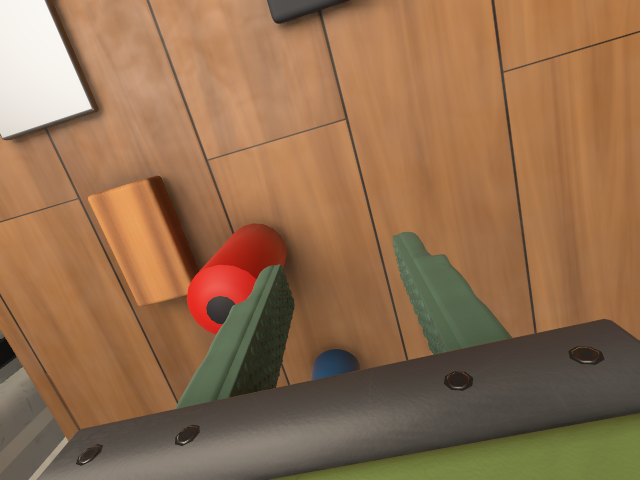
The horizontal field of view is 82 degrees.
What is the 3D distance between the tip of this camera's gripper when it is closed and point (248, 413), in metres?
0.118

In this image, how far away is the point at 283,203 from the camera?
36.9 cm

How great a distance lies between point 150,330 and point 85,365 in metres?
0.099

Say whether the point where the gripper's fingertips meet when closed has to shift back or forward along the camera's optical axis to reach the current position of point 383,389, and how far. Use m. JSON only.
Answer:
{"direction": "back", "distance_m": 0.118}

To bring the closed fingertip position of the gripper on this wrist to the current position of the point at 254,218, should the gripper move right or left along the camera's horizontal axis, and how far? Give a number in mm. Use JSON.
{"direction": "left", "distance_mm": 77}

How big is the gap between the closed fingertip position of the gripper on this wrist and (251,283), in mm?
100

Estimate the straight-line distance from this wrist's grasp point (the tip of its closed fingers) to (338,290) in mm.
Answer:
214

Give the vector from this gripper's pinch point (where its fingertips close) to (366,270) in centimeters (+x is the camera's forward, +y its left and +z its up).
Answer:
(20.2, -3.8, -1.6)

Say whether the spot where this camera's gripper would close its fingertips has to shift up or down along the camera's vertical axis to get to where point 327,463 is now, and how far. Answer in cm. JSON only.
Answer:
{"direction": "down", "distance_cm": 1.8}

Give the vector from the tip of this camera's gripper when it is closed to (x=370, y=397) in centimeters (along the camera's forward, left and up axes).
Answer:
(-11.9, 0.2, -1.2)

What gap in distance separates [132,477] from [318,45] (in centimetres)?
33.7

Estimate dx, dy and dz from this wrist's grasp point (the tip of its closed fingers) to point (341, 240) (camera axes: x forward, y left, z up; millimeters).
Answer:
(194, -11, 15)

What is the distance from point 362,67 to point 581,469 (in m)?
0.337

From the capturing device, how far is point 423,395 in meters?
0.062

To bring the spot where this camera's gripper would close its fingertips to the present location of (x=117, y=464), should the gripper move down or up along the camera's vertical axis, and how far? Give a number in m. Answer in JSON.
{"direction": "down", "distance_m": 0.025}

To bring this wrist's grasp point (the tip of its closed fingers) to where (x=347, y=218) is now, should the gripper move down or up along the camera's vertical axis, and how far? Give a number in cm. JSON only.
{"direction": "up", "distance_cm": 3.7}

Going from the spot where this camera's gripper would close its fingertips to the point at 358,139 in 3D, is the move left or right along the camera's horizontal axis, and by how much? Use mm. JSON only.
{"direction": "right", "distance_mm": 25}

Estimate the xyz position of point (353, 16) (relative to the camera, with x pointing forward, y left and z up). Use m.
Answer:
(0.317, -0.029, 0.191)

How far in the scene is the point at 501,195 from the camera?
0.357 meters

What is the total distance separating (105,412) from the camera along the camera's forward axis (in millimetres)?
460
